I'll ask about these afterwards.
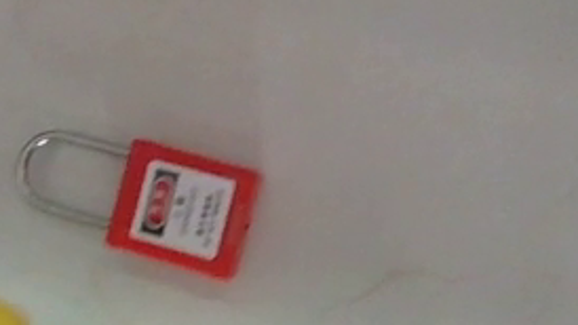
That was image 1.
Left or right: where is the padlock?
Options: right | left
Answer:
left
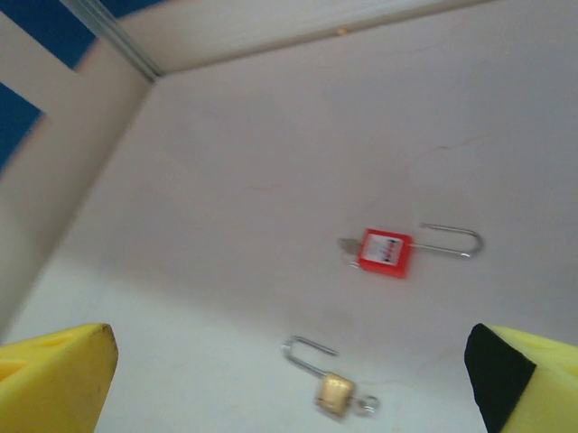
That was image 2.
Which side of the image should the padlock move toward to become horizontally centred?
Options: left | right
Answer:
left
